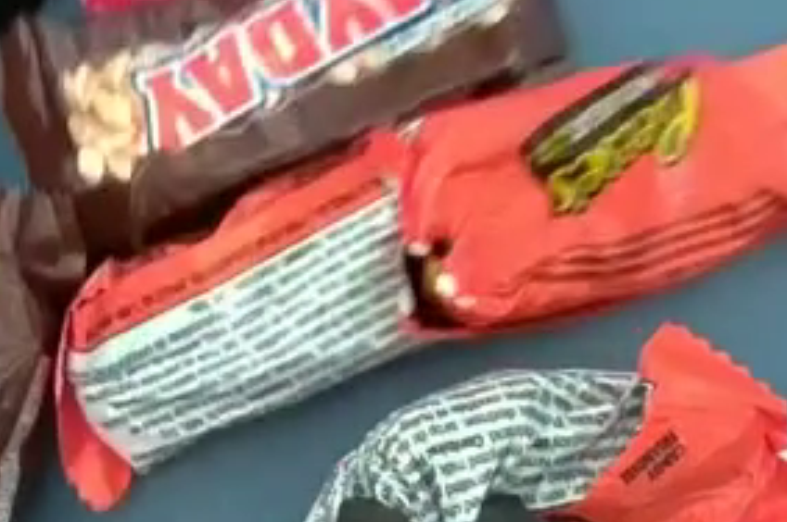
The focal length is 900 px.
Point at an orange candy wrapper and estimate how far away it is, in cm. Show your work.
Pixel: (604, 179)
Opposite edges: (605, 70), (665, 287)
Size in pixels = √((665 - 605)² + (287 - 70)²) = 225 px
Physical size ≈ 3.4 cm
Depth = focal length × physical size / size in pixels = 900 × 3.4 / 225 = 13.6 cm
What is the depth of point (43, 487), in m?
0.145
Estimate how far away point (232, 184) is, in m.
0.137
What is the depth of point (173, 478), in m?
0.144
